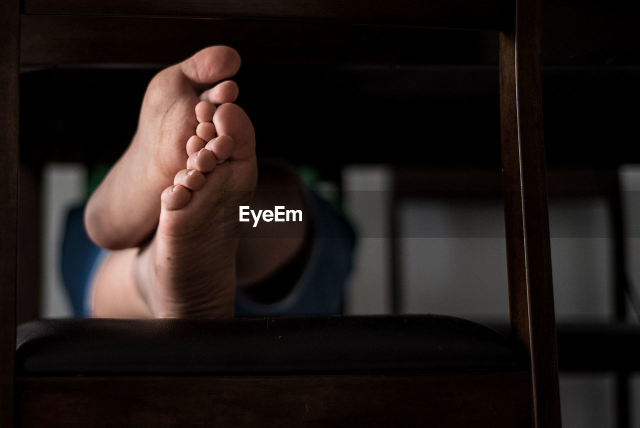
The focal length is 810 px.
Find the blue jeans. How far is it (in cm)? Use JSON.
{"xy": [297, 301], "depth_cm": 99.2}
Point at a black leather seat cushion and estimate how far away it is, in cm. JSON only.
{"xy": [262, 346], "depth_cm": 58.7}
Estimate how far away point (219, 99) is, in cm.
69.9
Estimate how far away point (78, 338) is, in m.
0.586
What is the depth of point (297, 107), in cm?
99.4
